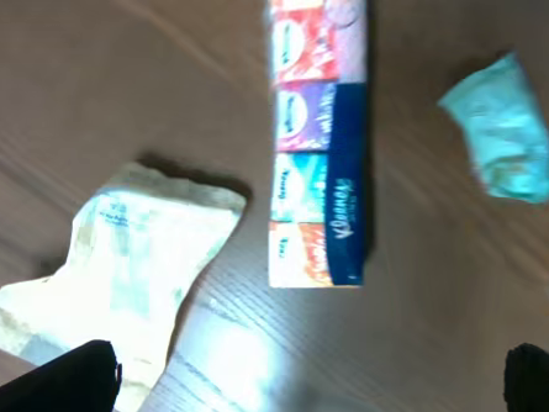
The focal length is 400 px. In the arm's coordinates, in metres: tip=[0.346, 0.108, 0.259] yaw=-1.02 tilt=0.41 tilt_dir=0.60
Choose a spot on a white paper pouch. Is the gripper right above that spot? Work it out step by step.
White paper pouch: pixel (154, 223)
Spot straight below the gripper: (313, 254)
Gap right in the image ~ -0.130 m
Gap up in the image ~ 0.021 m
Image right, in the arm's axes = (cos(yaw), sin(yaw)) = (cos(-1.02), sin(-1.02)) = (0.523, -0.852)
Image up, in the arm's axes = (-sin(yaw), cos(yaw)) = (0.852, 0.523)
Move = gap right * image right + gap up * image up = -0.130 * (0.523, -0.852) + 0.021 * (0.852, 0.523) = (-0.050, 0.122) m
Goal = tip + move = (0.346, 0.108) + (-0.050, 0.122) = (0.296, 0.230) m
Length of the move = sqrt((-0.050)**2 + 0.122**2) = 0.132 m
Lined up (within 0.02 m)? 0.132 >= 0.02, so no
